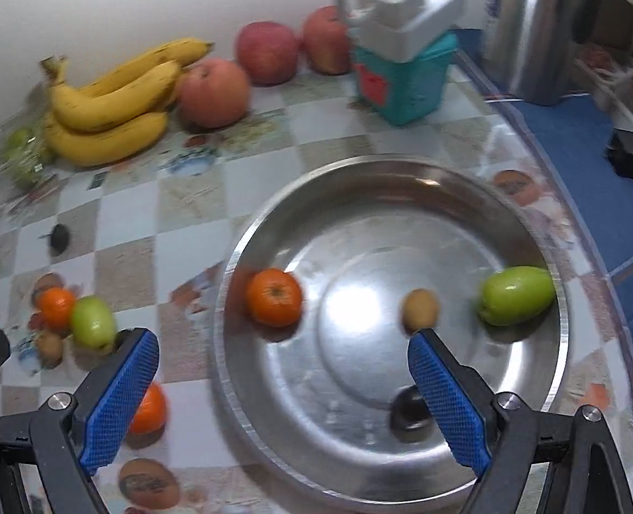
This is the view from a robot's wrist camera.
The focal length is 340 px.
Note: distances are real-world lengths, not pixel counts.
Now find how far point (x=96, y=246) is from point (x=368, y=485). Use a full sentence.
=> Going straight from point (x=368, y=485) to point (x=96, y=246) covers 11 inches.
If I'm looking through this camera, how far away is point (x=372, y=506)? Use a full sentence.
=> The distance from the camera to point (x=372, y=506) is 5 inches.
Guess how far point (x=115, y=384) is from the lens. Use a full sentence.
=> Point (x=115, y=384) is at a depth of 3 inches.
